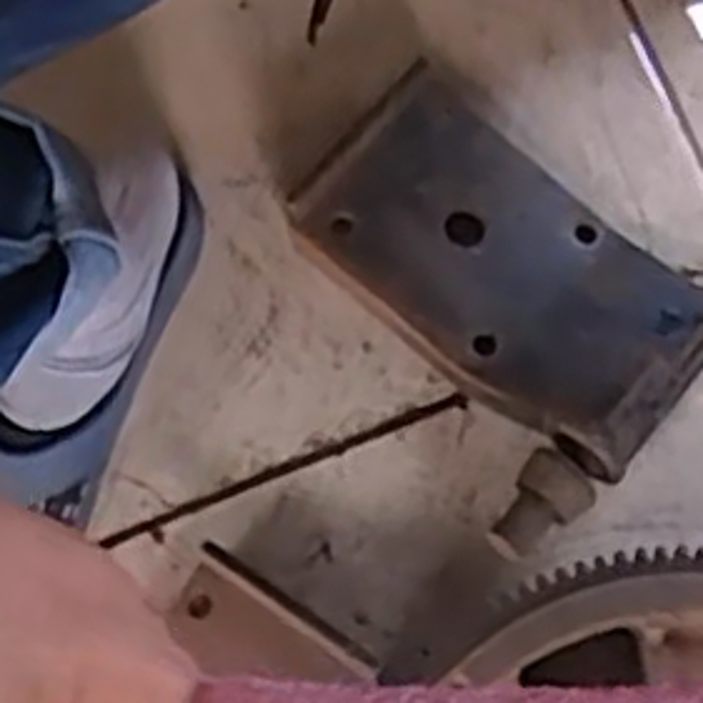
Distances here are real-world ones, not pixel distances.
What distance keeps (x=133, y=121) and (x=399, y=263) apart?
14.8 cm

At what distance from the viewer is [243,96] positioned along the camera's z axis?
76.3cm

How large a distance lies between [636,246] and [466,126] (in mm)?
102

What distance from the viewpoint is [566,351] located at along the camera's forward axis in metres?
0.702

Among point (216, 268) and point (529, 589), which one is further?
point (216, 268)

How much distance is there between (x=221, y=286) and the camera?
2.445 feet

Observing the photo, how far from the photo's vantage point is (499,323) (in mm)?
708

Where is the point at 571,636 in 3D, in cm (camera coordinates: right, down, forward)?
(9.7, 12.6, 65.2)

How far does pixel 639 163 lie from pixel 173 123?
23.2 cm

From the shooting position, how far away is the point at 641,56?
29.57 inches

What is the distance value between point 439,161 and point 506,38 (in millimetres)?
84

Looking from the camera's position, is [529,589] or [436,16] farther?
[436,16]

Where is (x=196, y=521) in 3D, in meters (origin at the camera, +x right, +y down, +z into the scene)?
(-0.073, 0.081, 0.715)

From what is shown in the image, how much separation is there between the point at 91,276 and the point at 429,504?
21.4 cm

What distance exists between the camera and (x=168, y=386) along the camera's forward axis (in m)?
0.737

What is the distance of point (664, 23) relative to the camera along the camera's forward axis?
754 mm

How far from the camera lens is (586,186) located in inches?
29.08

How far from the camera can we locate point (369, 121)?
28.27 inches

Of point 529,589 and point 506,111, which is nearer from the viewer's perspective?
point 529,589

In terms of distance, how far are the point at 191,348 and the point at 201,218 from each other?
64 mm

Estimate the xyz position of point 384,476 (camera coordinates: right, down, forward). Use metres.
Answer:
(0.016, 0.060, 0.718)
